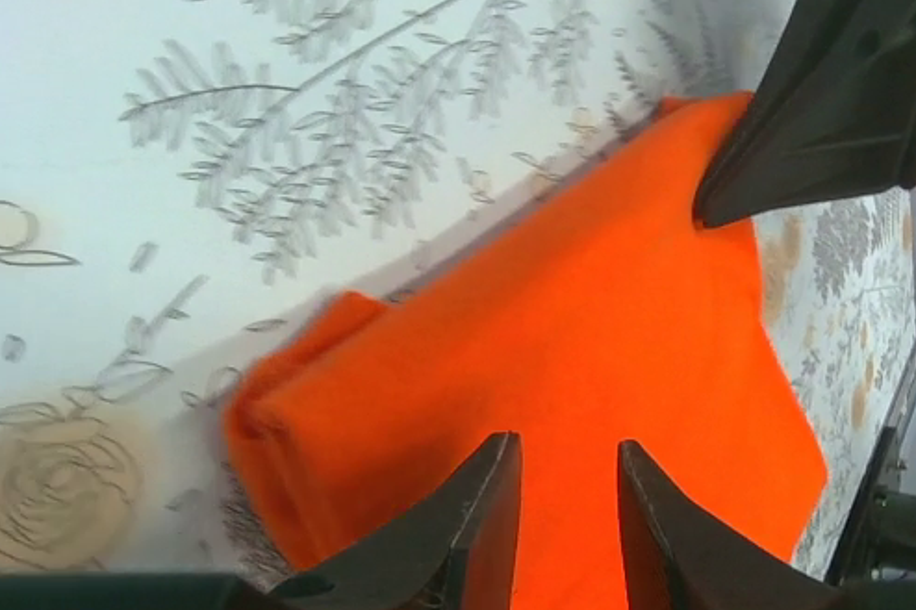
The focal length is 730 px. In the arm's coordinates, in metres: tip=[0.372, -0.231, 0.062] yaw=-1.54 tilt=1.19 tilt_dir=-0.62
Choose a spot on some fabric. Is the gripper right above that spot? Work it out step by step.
Fabric: pixel (603, 327)
Spot straight below the gripper: (453, 438)
Error right in the image: about 0.063 m
Error up in the image: about 0.026 m
Image right, in the arm's axes = (cos(yaw), sin(yaw)) = (cos(-1.54), sin(-1.54)) = (0.031, -1.000)
Image up, in the arm's axes = (-sin(yaw), cos(yaw)) = (1.000, 0.031)
Move = error right * image right + error up * image up = 0.063 * (0.031, -1.000) + 0.026 * (1.000, 0.031) = (0.028, -0.062) m
Goal = tip + move = (0.372, -0.231) + (0.028, -0.062) = (0.400, -0.293) m
Length of the move = sqrt(0.028^2 + (-0.062)^2) = 0.068 m
Lined up (within 0.02 m)? 0.068 >= 0.02, so no
